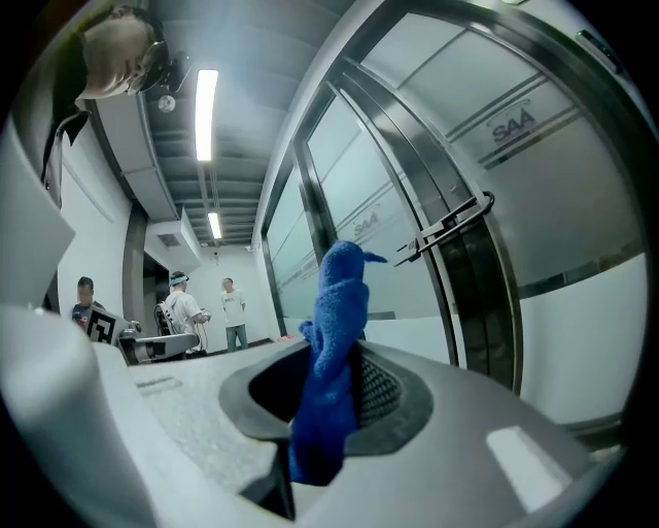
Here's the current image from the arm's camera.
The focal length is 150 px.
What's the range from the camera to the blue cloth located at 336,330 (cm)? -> Roughly 8.0 cm.
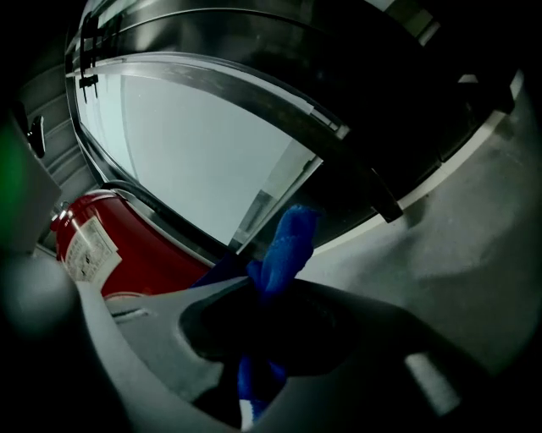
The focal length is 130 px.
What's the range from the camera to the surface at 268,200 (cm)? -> Roughly 31.3 cm.
